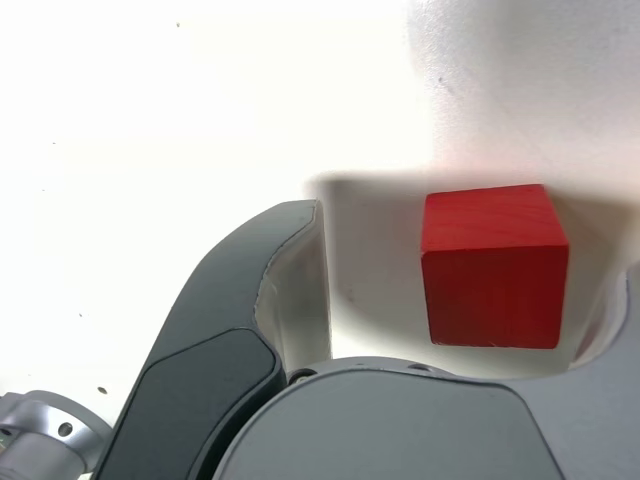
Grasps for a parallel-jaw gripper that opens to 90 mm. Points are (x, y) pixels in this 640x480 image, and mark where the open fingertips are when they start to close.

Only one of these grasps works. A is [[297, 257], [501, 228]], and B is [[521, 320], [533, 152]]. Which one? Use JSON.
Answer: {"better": "B", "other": "finger_hits_object"}

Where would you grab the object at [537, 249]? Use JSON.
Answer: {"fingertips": [[397, 252], [582, 244]]}

